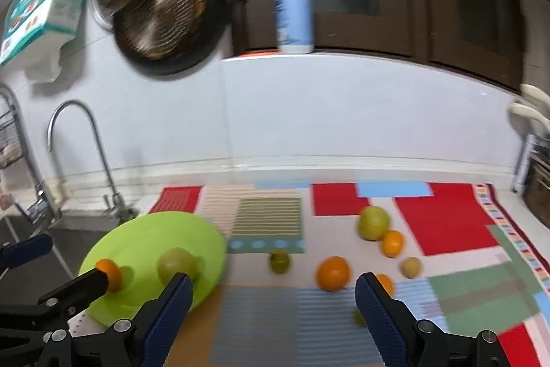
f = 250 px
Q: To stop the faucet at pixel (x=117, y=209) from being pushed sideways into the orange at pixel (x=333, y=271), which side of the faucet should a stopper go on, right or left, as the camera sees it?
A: Right
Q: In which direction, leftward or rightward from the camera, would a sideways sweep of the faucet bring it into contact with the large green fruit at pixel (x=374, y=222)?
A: Rightward
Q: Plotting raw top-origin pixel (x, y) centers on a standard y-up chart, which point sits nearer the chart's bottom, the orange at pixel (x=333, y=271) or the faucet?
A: The faucet
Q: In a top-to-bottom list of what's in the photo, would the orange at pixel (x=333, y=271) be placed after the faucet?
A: Yes
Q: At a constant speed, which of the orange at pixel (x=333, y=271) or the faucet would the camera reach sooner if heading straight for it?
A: The orange
